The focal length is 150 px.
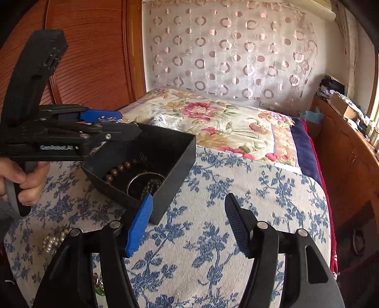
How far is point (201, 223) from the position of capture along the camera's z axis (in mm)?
174

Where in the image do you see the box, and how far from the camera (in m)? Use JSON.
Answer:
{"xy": [173, 180], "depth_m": 0.179}

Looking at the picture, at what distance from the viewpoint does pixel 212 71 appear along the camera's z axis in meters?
1.670

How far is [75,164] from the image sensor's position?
252 mm

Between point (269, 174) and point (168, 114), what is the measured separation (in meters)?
0.916

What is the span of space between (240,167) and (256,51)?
6.057 feet

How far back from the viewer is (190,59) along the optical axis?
1.640m

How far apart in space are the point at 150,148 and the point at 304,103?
2.114 m

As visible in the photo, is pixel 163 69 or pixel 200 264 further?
pixel 163 69

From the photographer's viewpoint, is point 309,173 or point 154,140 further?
point 309,173

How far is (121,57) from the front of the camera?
3.018 feet

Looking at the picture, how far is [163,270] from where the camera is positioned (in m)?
0.128

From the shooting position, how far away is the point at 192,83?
1884mm

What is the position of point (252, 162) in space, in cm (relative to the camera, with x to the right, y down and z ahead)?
(11.7, 0.5, 25.0)

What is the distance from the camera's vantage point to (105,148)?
0.207 meters

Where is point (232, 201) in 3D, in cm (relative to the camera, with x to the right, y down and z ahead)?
(3.2, 3.1, 10.1)

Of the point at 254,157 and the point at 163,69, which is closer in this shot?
the point at 254,157

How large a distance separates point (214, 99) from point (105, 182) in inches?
49.50
